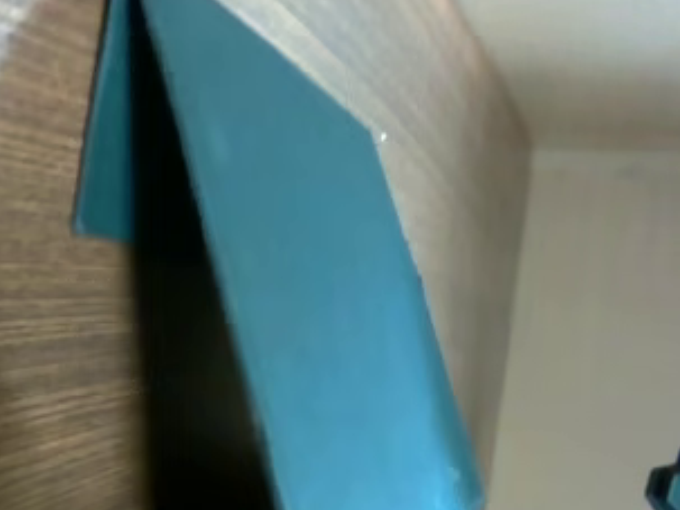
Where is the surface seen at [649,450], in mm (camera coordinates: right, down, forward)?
(367, 238, 947)

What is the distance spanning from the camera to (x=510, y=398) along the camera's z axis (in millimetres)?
995

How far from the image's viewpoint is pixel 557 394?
0.984m

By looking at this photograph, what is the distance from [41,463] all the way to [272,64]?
15.1 cm

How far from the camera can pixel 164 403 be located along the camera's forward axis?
0.228 metres

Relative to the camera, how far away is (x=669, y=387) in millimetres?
950

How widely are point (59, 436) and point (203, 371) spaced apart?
0.074 m

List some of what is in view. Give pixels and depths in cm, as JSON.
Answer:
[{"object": "lid", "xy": [304, 277], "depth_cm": 20.5}]

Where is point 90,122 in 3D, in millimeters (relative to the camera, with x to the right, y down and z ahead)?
(-65, -35, 184)

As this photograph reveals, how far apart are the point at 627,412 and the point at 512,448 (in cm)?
14.1

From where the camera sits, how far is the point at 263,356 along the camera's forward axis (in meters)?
0.164

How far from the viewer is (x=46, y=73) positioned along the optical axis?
0.168 meters

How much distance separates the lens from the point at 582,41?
636 mm

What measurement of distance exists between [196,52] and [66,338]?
82mm

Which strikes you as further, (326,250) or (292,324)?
(326,250)

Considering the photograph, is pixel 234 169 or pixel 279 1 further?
pixel 279 1

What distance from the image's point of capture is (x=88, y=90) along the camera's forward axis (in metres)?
0.183

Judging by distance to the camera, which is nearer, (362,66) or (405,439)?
(405,439)
